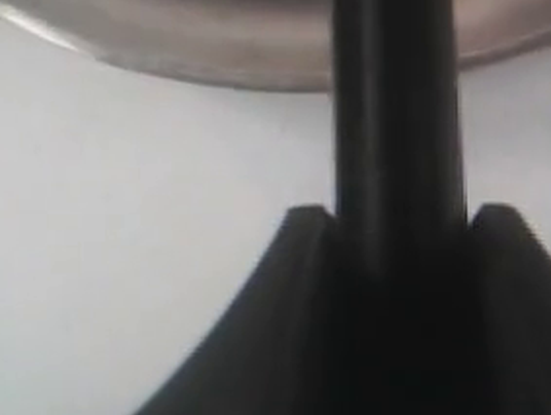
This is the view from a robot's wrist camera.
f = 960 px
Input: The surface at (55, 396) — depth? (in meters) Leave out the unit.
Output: 0.226
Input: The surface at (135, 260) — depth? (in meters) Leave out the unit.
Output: 0.214
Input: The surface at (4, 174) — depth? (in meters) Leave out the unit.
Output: 0.218
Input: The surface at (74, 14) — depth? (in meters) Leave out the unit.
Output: 0.197
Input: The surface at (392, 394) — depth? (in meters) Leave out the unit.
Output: 0.108
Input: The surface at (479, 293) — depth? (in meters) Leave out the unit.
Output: 0.100
